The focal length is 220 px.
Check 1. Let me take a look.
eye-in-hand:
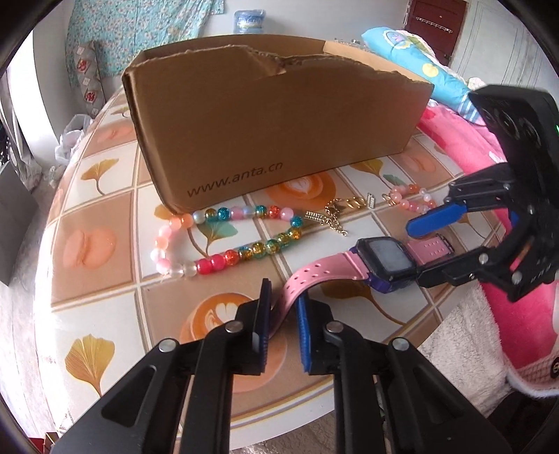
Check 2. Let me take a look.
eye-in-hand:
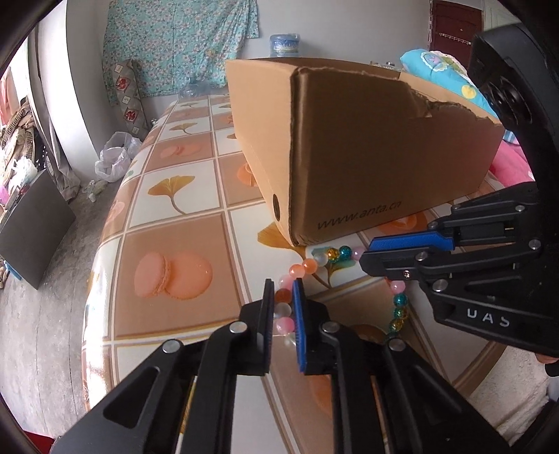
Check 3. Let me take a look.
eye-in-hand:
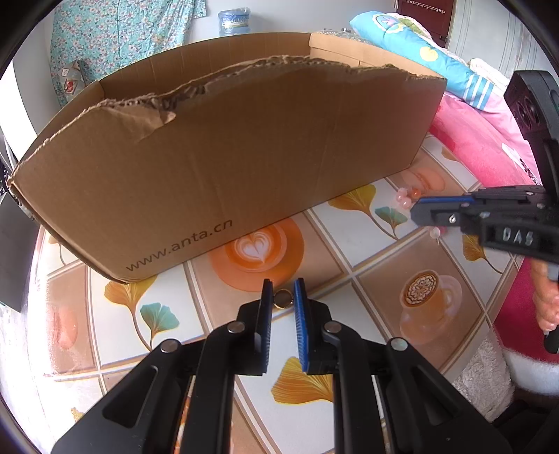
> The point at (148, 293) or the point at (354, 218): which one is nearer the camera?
The point at (148, 293)
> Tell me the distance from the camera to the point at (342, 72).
3 in
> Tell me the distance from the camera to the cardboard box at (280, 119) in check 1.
5 in
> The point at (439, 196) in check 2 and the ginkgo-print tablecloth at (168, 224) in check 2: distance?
10 in
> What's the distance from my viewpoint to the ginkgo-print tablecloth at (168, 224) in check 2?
7 in
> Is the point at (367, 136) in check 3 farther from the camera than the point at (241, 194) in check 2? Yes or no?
No
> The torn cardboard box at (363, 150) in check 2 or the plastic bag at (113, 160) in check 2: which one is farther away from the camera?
The plastic bag
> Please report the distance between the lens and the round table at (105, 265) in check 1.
5 in
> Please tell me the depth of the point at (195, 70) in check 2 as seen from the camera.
52 in
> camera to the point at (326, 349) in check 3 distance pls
3 in
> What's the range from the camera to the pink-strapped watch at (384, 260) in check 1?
5 in
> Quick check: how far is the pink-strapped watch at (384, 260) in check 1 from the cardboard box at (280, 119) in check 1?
5 in
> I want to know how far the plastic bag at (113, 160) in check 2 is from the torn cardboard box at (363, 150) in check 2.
62 in
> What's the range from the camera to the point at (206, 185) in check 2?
8 in
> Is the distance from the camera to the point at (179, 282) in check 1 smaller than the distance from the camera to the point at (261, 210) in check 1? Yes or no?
Yes
